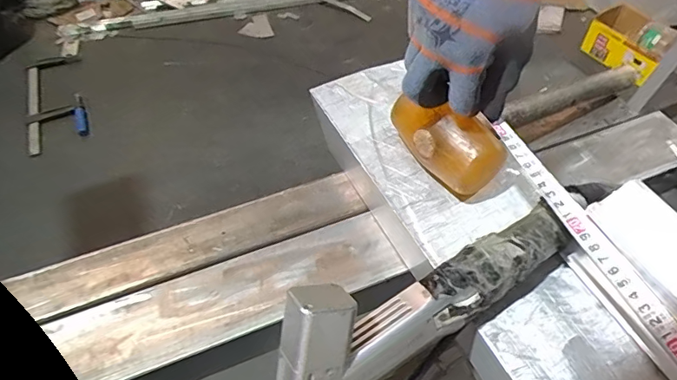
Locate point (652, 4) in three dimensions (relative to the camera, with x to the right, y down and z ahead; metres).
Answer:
(1.122, -0.663, 1.746)

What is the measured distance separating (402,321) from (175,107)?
4.504 ft

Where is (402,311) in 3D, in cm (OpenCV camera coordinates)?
(4.6, 8.7, 34.9)

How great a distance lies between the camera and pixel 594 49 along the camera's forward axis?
62.52 inches

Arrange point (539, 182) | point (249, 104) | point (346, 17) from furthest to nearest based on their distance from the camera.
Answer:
point (346, 17) → point (249, 104) → point (539, 182)

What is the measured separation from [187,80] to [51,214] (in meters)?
0.639

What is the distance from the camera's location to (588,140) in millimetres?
570

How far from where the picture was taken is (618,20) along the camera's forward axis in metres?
1.566

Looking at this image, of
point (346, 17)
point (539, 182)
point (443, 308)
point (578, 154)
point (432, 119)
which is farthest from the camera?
point (346, 17)

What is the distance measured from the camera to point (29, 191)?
1.291 metres

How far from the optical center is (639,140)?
0.569 m

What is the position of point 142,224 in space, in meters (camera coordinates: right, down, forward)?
(-0.512, 0.090, 1.278)

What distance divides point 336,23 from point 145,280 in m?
1.551

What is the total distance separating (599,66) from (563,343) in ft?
4.882

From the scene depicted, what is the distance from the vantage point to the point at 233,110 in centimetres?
154.8

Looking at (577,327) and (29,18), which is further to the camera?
(29,18)

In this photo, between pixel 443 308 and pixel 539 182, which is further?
pixel 539 182

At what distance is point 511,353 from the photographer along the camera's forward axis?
1.200 feet

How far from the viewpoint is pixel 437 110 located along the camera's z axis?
0.435m

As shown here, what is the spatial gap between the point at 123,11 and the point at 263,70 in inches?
28.55

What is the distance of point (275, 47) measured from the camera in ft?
5.845

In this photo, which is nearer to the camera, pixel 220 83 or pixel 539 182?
pixel 539 182

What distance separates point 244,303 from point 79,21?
191.7 centimetres
